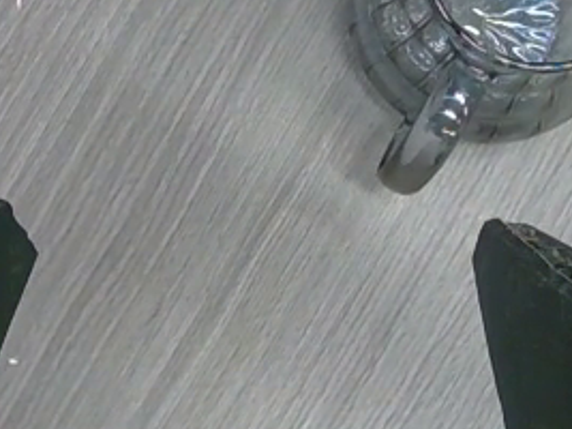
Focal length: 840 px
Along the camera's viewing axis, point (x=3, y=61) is 0.347 m out.
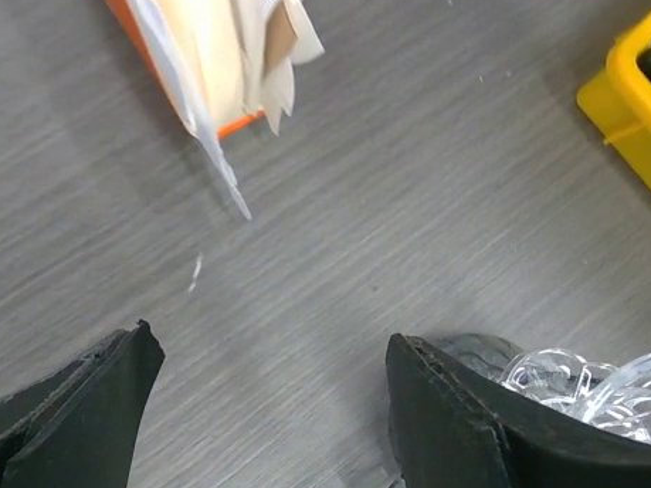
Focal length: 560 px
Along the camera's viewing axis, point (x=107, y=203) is 0.329 m out.
